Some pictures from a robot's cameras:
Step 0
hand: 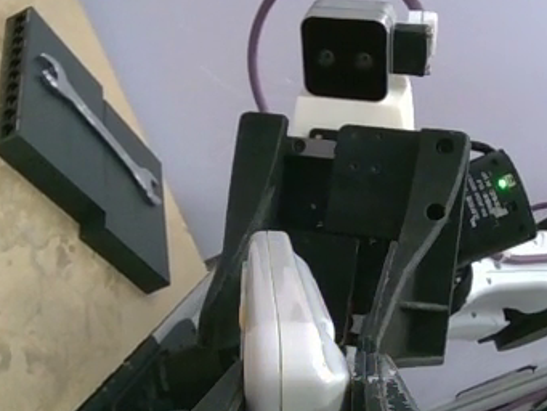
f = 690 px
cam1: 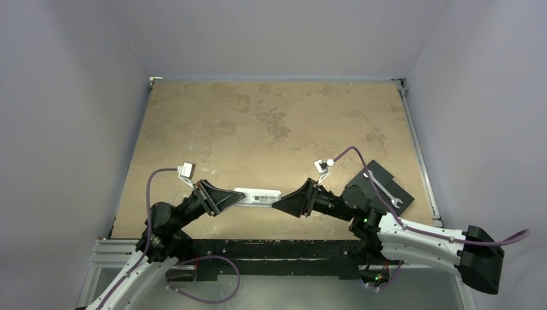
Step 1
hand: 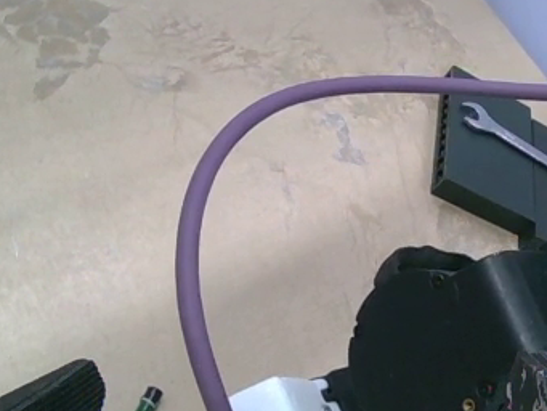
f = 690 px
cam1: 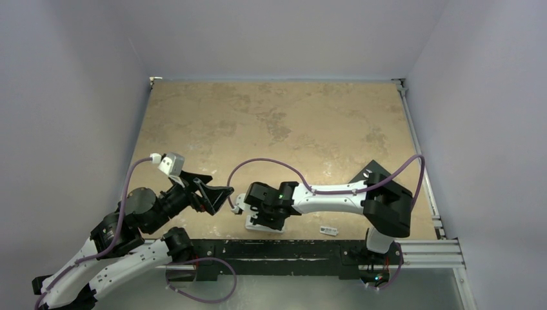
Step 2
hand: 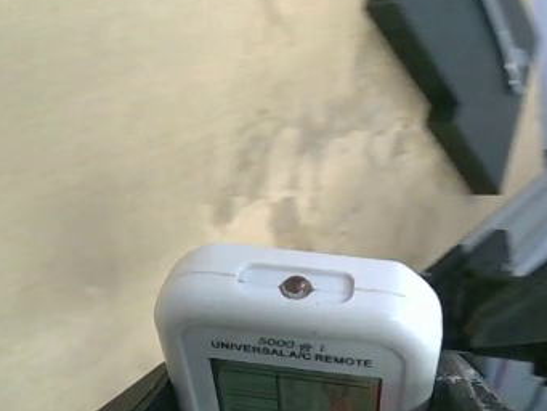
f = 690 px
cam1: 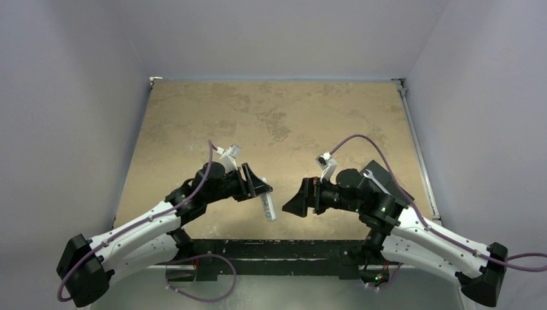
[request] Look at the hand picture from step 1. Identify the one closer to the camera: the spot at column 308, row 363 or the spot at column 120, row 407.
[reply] spot at column 120, row 407
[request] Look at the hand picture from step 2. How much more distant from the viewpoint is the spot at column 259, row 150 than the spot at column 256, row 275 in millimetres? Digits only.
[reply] 245
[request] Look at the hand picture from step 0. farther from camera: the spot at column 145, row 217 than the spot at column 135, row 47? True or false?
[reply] False
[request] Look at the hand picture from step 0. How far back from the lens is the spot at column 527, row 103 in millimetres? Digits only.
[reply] 768
